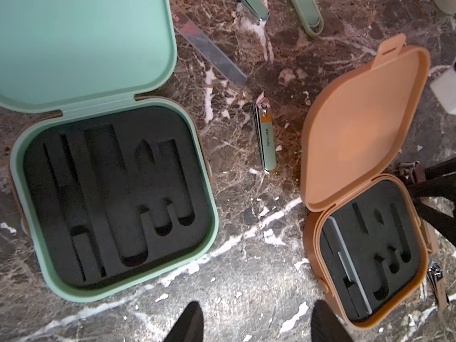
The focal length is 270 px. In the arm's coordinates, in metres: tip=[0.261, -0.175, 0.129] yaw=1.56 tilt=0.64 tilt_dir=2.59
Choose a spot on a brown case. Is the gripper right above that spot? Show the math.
Brown case: pixel (358, 120)
Where the gripper would land: (206, 251)
Error right in the image ≈ 0.093 m
Error up in the image ≈ 0.084 m
Image right, in the arm's axes = (cos(yaw), sin(yaw)) = (cos(1.56), sin(1.56)) = (0.011, 1.000)
Image up, in the arm's axes = (-sin(yaw), cos(yaw)) = (-1.000, 0.011)
Move = error right × image right + error up × image up = 0.093 × (0.011, 1.000) + 0.084 × (-1.000, 0.011) = (-0.083, 0.094) m
New position = tip + move = (0.261, -0.175) + (-0.083, 0.094) = (0.178, -0.081) m
Distance to move = √((-0.083)² + 0.094²) = 0.125 m
Lined up (within 0.02 m)? 0.125 ≥ 0.02, so no
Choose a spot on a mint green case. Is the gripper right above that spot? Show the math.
Mint green case: pixel (46, 11)
Where the gripper would land: (206, 251)
Error right in the image ≈ -0.088 m
Error up in the image ≈ 0.127 m
Image right, in the arm's axes = (cos(yaw), sin(yaw)) = (cos(1.56), sin(1.56)) = (0.011, 1.000)
Image up, in the arm's axes = (-sin(yaw), cos(yaw)) = (-1.000, 0.011)
Move = error right × image right + error up × image up = -0.088 × (0.011, 1.000) + 0.127 × (-1.000, 0.011) = (-0.128, -0.087) m
New position = tip + move = (0.261, -0.175) + (-0.128, -0.087) = (0.133, -0.262) m
Distance to move = √((-0.128)² + (-0.087)²) = 0.155 m
Lined up (within 0.02 m)? 0.155 ≥ 0.02, so no
